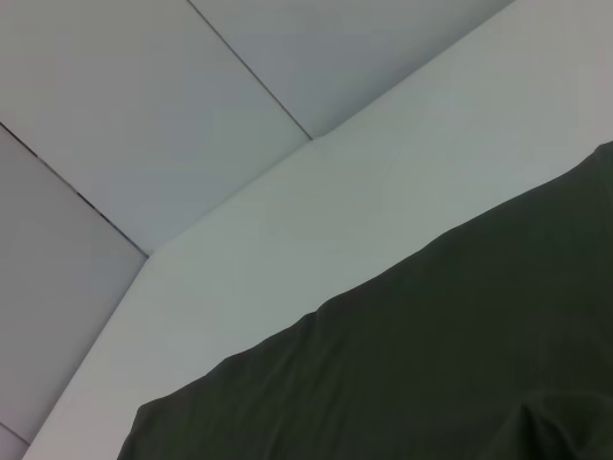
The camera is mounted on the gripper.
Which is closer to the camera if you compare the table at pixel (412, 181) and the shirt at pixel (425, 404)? the shirt
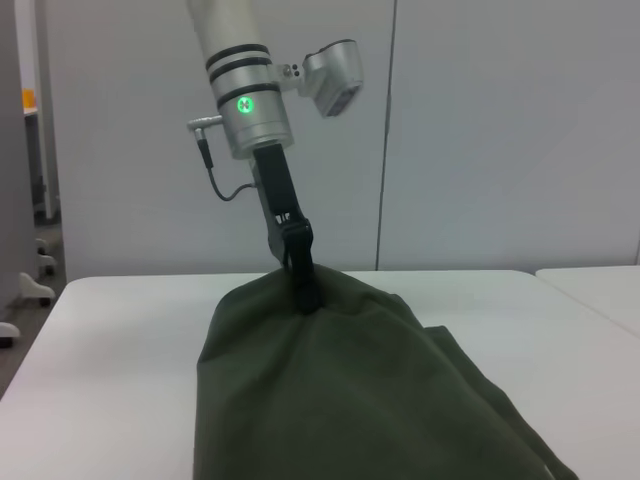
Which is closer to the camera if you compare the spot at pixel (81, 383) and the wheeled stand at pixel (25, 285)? the spot at pixel (81, 383)
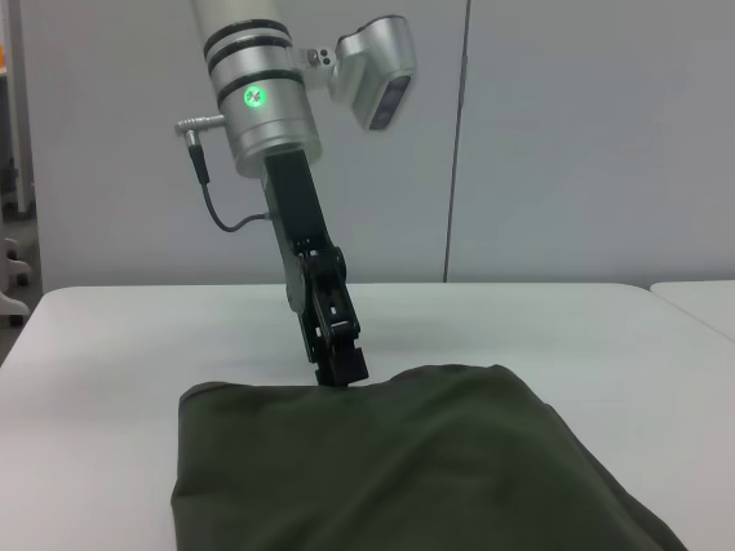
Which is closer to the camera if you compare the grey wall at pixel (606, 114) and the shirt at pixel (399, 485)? the shirt
